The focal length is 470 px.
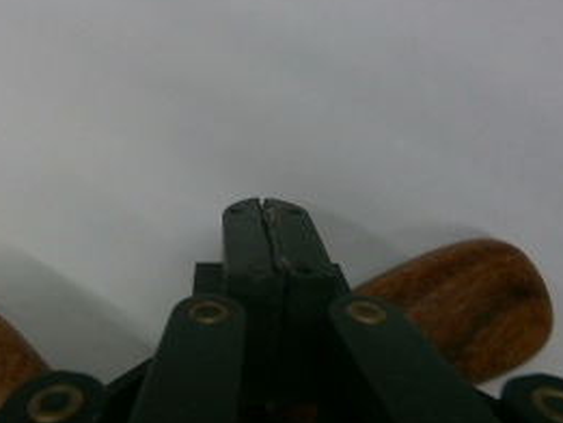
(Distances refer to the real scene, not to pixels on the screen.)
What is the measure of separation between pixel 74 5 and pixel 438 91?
0.105 m

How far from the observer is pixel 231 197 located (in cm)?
12.2

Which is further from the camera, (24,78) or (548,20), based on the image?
(548,20)

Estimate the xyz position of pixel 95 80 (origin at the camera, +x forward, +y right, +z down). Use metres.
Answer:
(0.124, -0.051, -0.036)

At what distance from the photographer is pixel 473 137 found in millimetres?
133

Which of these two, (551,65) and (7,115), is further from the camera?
(551,65)

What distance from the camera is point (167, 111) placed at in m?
0.124

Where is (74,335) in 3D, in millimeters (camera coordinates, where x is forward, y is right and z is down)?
(111, -51, 31)

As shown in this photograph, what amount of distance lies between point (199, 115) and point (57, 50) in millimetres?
45

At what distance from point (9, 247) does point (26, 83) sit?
0.149ft

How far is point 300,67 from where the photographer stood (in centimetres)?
13.1

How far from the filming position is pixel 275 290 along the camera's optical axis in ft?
0.227

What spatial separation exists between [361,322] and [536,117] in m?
0.100

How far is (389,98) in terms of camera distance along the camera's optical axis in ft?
0.433

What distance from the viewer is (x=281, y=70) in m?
0.130

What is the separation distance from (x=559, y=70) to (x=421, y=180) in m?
0.051

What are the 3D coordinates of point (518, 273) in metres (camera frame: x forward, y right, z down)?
(0.096, 0.045, 0.012)

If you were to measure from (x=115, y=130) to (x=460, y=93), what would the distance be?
0.310 feet

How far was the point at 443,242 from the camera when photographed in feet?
0.414

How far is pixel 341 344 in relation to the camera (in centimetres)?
6.2
